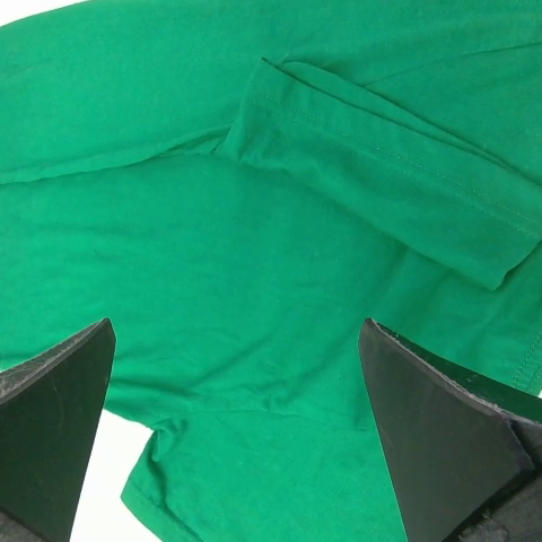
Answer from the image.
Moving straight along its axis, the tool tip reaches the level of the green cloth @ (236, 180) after 14 cm.
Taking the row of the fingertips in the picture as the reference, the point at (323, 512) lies below it.
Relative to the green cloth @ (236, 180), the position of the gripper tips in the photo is lower.
